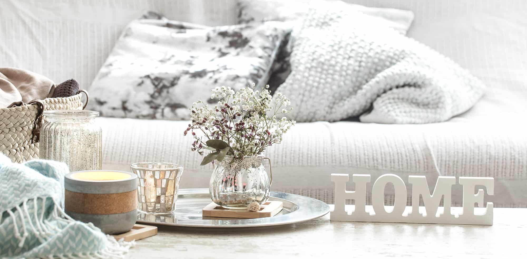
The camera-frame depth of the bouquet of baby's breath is 113.6 centimetres.
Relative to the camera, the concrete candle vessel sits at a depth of 100.0 centimetres.
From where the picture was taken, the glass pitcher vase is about 114.1 centimetres away.
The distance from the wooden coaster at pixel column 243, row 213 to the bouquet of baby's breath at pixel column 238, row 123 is 13.4 centimetres.
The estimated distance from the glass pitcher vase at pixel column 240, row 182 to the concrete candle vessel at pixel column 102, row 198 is 22.7 centimetres.
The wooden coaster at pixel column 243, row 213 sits 113.2 centimetres from the camera.
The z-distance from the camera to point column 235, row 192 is 114.4 centimetres.
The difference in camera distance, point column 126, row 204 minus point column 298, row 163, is -58.0 centimetres.
